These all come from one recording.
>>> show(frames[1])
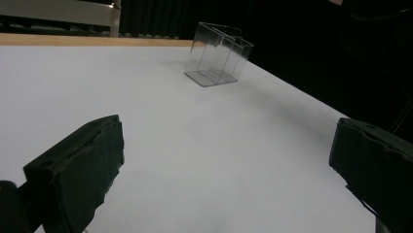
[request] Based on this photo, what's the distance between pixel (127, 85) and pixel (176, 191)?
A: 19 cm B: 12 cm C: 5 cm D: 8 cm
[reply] A
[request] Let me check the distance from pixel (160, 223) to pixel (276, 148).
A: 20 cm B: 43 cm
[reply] A
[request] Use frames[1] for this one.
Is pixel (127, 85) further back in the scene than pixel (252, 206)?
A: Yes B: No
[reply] A
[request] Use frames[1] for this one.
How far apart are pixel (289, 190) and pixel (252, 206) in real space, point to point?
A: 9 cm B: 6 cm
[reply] B
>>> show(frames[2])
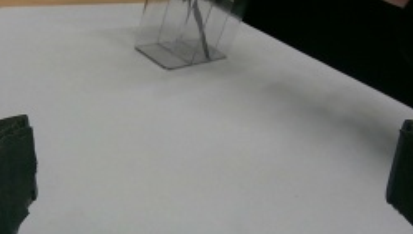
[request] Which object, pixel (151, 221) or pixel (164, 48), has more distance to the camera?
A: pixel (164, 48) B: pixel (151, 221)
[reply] A
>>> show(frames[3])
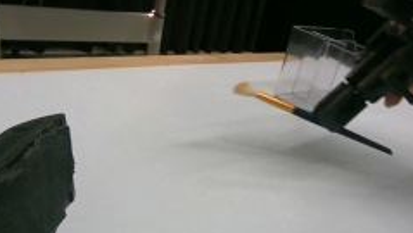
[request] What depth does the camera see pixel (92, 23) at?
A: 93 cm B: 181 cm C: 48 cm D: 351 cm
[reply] B
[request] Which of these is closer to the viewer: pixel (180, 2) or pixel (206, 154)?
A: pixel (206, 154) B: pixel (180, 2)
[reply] A
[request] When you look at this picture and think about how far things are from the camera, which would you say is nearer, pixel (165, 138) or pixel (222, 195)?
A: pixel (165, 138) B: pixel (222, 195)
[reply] B
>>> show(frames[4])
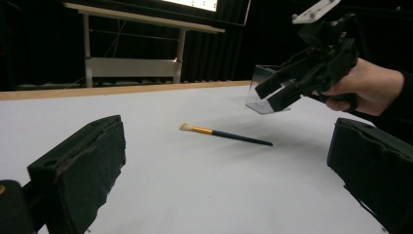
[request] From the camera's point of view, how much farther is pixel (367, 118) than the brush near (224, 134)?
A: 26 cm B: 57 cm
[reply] A
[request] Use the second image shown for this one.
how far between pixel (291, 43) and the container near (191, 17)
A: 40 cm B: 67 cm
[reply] A
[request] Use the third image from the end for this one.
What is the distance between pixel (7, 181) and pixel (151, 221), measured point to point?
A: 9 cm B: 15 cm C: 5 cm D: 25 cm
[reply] B
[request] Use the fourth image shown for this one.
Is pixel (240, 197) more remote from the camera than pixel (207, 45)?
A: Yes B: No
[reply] B
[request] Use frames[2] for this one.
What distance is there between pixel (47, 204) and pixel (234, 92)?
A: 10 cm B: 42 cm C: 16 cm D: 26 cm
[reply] D
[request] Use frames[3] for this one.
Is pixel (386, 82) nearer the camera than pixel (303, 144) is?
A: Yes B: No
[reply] A
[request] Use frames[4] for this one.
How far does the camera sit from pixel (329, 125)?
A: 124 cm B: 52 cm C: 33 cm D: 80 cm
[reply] B
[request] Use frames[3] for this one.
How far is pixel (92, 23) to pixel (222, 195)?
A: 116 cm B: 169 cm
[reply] B
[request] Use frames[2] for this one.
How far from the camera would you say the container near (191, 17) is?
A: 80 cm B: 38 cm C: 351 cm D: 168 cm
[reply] B
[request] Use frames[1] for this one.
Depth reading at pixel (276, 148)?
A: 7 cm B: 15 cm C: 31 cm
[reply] C
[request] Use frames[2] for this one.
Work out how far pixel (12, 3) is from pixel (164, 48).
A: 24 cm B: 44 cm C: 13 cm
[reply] A
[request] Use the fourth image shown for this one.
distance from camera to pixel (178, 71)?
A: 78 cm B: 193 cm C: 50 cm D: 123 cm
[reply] B
